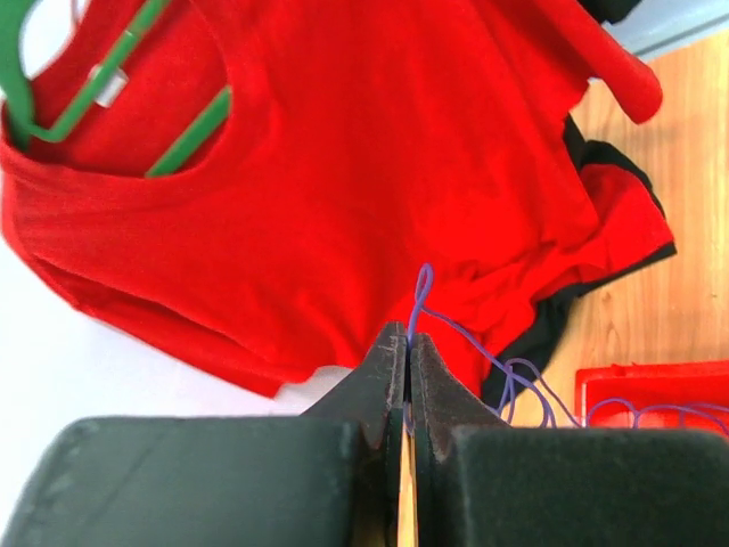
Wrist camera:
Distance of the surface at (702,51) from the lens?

Roughly 45 centimeters from the viewpoint.

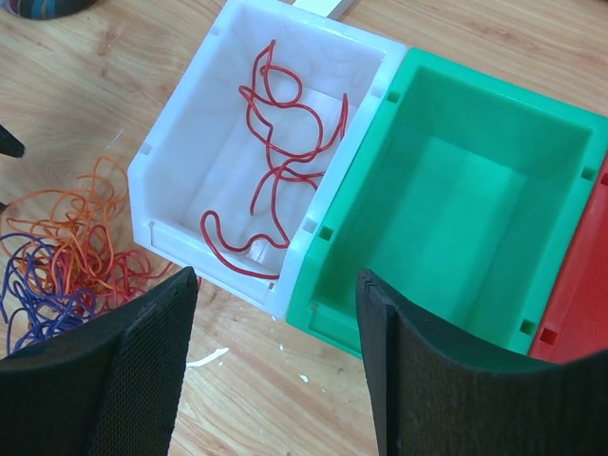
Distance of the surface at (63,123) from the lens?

Roughly 35 centimeters from the viewpoint.

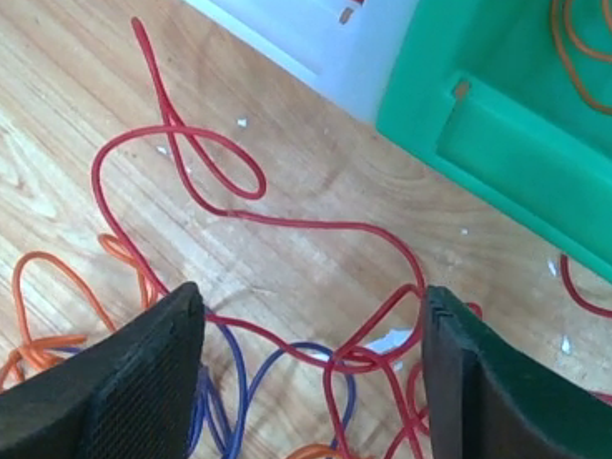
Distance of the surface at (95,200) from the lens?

Roughly 22 centimeters from the viewpoint.

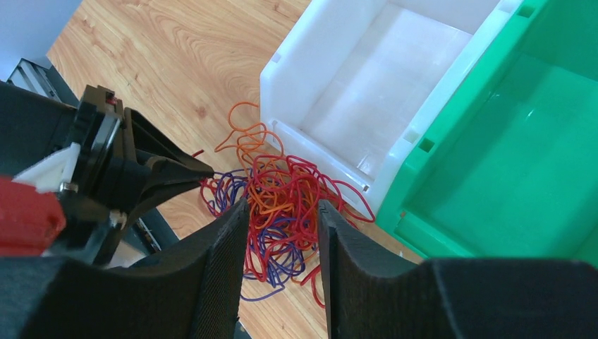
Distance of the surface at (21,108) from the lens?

Roughly 14 centimeters from the viewpoint.

